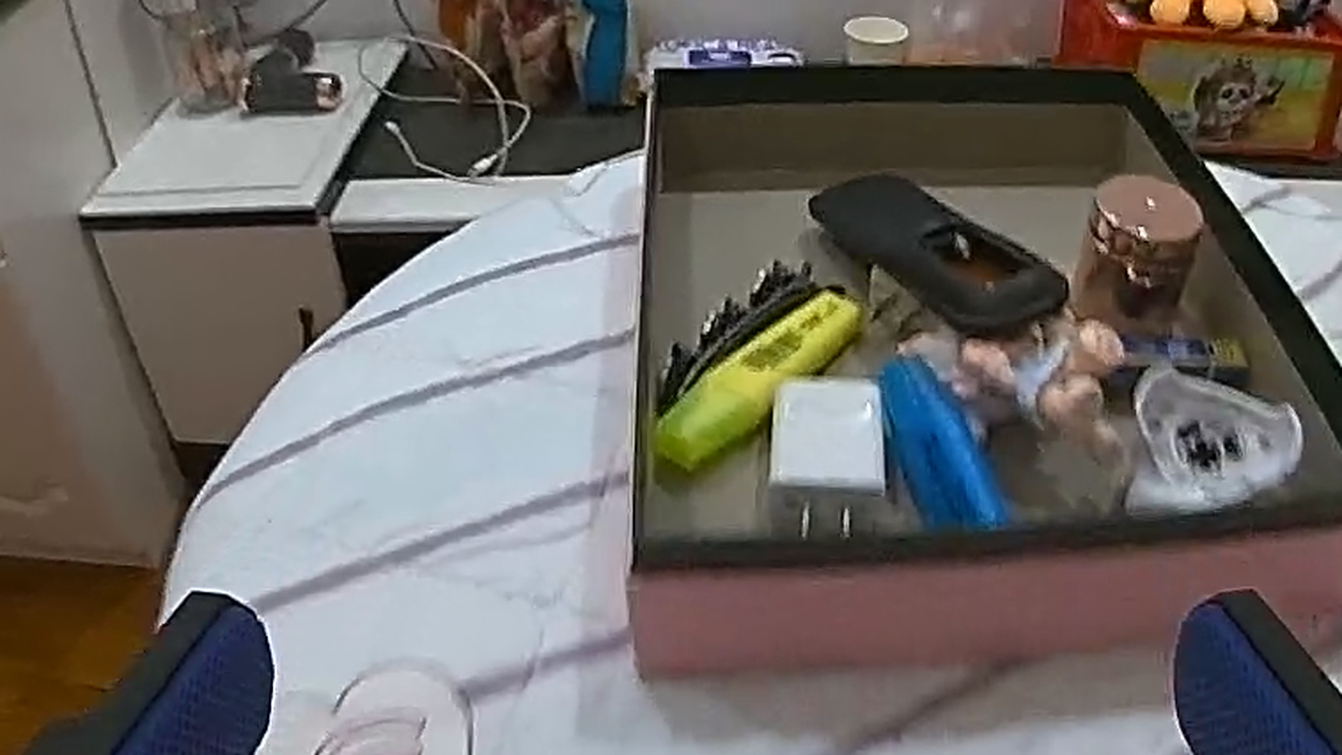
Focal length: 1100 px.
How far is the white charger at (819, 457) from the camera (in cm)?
35.4
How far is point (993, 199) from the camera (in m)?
0.509
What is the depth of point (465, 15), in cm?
124.0
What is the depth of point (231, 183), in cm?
109.1
